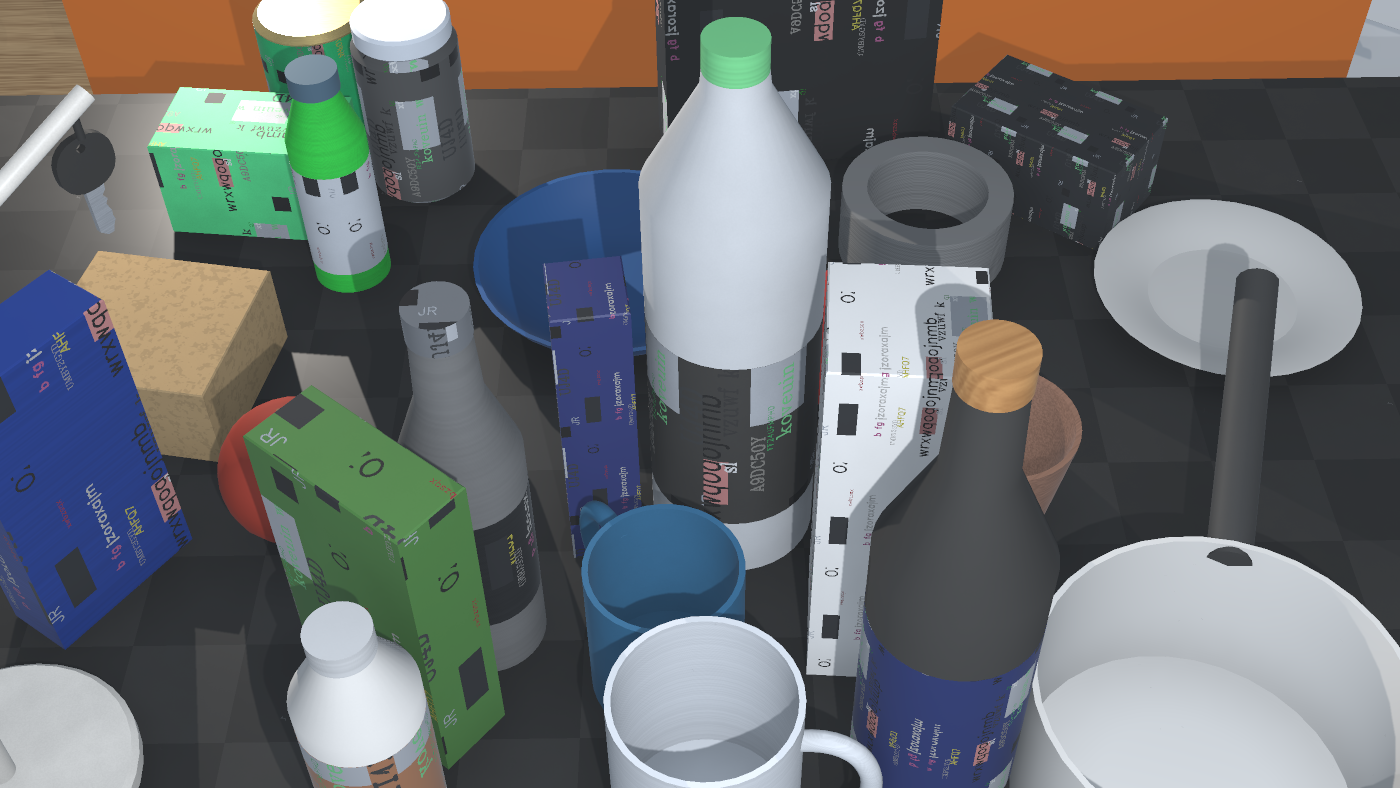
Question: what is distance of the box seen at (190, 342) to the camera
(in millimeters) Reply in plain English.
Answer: Approximately 938 millimetres.

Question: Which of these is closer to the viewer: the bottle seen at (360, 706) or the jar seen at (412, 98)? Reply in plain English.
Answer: The bottle is closer to the camera.

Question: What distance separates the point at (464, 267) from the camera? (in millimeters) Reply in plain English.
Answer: Depth: 1063 millimetres.

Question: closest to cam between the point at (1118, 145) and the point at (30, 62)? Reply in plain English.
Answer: That would be the point at (1118, 145).

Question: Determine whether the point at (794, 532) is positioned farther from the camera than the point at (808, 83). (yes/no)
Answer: No.

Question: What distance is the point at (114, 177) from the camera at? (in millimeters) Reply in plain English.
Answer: Roughly 1130 millimetres from the viewpoint.

